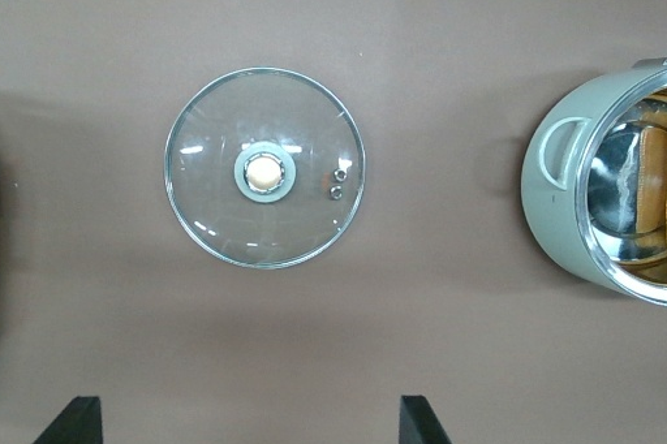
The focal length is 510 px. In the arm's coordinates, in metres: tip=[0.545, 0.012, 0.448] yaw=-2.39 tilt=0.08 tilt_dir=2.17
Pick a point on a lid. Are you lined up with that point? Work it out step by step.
Lid: at (263, 155)
Spot straight below the gripper: (280, 205)
Error right in the image ~ -0.017 m
Error up in the image ~ 0.062 m
Image right, in the arm's axes = (cos(yaw), sin(yaw)) = (cos(-2.39), sin(-2.39)) = (-0.731, -0.683)
Image up, in the arm's axes = (-sin(yaw), cos(yaw)) = (0.683, -0.731)
Move = error right * image right + error up * image up = -0.017 * (-0.731, -0.683) + 0.062 * (0.683, -0.731) = (0.055, -0.034) m
Goal = tip + move = (0.545, 0.012) + (0.055, -0.034) = (0.600, -0.022) m
Length of the move = sqrt(0.055**2 + (-0.034)**2) = 0.065 m
Lined up (within 0.02 m)? 0.065 >= 0.02, so no
